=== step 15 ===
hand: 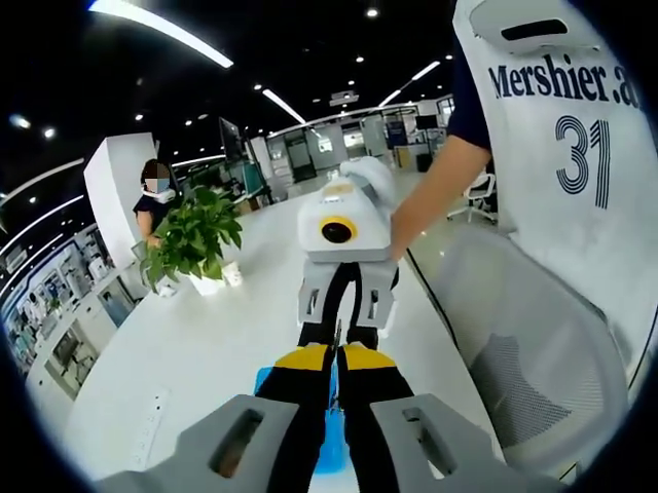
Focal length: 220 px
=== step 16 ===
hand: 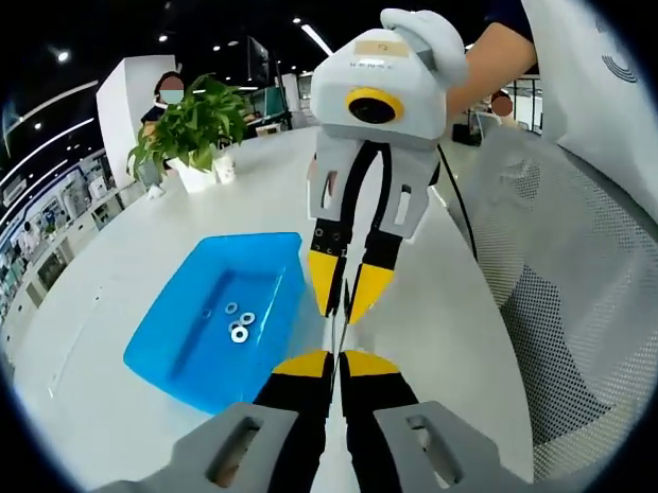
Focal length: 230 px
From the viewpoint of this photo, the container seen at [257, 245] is 0.220 meters away.
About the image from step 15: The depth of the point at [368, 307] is 0.166 meters.
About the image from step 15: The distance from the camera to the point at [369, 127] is 4.852 meters.
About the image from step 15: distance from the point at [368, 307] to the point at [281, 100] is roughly 4.880 meters
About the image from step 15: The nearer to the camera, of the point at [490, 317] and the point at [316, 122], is the point at [490, 317].
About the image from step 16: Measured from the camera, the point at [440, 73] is 0.080 meters away.
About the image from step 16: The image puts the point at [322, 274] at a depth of 0.148 meters.
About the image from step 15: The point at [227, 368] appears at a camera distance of 0.353 meters.
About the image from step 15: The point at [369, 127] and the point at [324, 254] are 5.666 meters apart.
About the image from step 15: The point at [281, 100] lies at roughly 3.707 meters from the camera.
